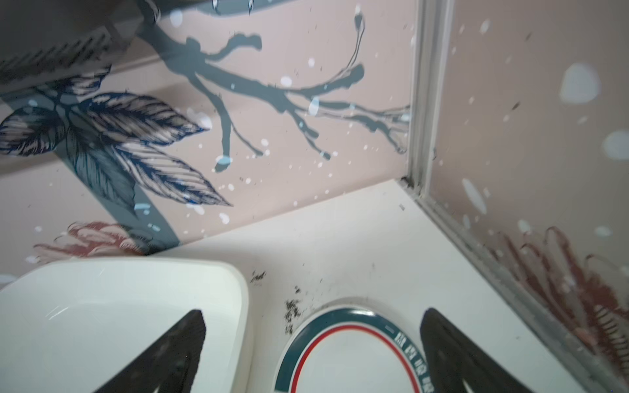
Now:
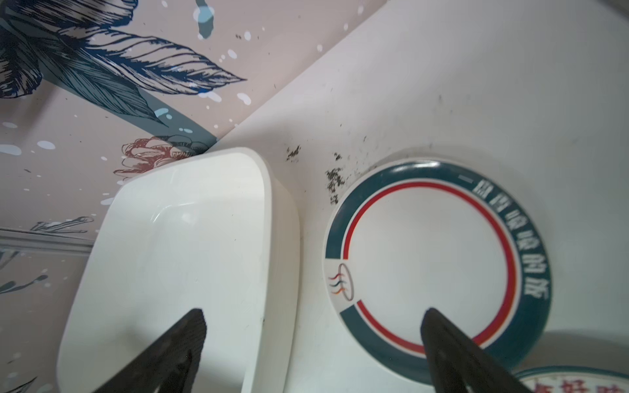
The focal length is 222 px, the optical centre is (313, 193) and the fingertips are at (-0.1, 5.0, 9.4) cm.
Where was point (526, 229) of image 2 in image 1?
[427, 375]
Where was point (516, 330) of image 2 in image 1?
out of view
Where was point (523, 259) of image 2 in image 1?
out of view
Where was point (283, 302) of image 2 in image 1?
out of view
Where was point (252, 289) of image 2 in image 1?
out of view
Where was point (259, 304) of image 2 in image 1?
out of view
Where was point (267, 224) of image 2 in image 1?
[239, 340]
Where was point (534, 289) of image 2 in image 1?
out of view
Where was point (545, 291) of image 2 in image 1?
out of view
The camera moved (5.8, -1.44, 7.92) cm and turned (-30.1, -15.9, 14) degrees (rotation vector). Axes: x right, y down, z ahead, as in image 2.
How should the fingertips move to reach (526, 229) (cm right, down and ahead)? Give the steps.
Same point in image 1: (427, 375)
Lens distortion: small, but non-square pixels can throw off triangulation
Depth by eye: about 16.7 cm
Right of the camera: about 16.2 cm
Down from the camera: about 2.6 cm
From the fingertips = (right, down, depth) - fingertips = (16.2, 2.6, 16.7) - (-0.1, 5.0, 9.4) = (16.3, -2.4, 7.3) cm
If I closed now, would that point be between the fingertips? no
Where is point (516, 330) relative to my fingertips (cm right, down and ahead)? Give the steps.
Same point in image 1: out of view, so can't triangulate
Depth by eye: about 15.8 cm
Right of the camera: about 14.5 cm
Down from the camera: about 9.2 cm
From the fingertips = (right, down, depth) - fingertips = (14.5, 9.2, 15.8) - (-0.1, 5.0, 9.4) = (14.6, 4.2, 6.4) cm
If I closed now, would that point be between the fingertips? no
